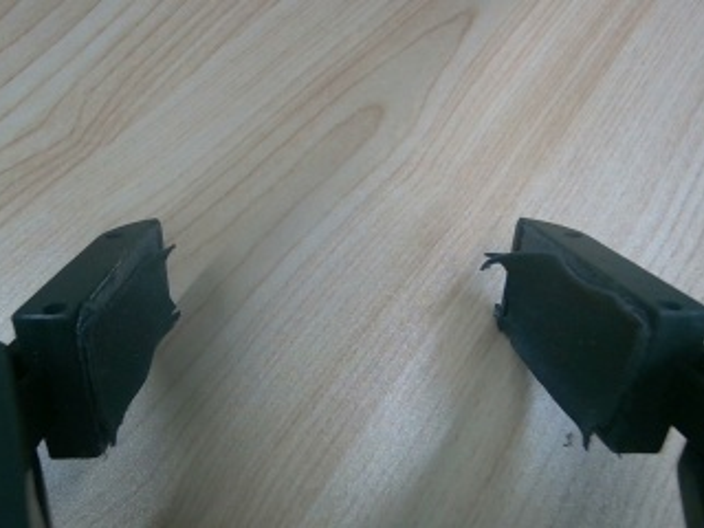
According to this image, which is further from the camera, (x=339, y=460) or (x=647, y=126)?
(x=647, y=126)

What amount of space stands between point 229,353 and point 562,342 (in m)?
0.063

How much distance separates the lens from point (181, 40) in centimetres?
13.5

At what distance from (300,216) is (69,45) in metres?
0.088

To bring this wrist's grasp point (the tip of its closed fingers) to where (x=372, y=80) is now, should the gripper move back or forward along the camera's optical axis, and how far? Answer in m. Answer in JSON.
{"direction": "forward", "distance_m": 0.028}

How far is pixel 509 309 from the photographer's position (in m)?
0.101

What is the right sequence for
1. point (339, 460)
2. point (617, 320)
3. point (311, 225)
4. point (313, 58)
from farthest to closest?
point (313, 58), point (311, 225), point (339, 460), point (617, 320)

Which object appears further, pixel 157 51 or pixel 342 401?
pixel 157 51

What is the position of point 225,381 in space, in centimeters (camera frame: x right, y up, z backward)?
(-2.7, -2.5, -9.8)

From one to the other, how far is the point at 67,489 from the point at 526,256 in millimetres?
96

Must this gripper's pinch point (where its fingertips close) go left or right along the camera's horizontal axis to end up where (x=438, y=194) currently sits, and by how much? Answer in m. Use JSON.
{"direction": "right", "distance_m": 0.027}

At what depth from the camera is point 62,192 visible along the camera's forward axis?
112mm

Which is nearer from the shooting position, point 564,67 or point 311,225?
point 311,225

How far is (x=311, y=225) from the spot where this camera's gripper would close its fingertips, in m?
0.009

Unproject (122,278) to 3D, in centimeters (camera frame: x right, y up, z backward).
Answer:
(-3.6, -0.2, -7.2)

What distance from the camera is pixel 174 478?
9.0 centimetres

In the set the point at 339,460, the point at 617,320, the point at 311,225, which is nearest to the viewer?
the point at 617,320

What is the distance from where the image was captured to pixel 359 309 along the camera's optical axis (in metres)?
0.107

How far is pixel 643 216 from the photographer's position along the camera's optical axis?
125 mm

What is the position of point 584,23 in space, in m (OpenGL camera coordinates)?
(0.070, 0.074, -0.153)

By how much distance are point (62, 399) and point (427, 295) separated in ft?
0.247

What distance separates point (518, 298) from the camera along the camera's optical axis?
0.090m

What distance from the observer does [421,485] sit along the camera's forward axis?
9.4 centimetres

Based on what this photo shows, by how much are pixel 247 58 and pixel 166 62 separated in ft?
0.076

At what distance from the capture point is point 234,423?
95mm

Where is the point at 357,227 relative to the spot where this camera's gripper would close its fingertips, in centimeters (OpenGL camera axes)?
(0.7, 0.4, -0.8)
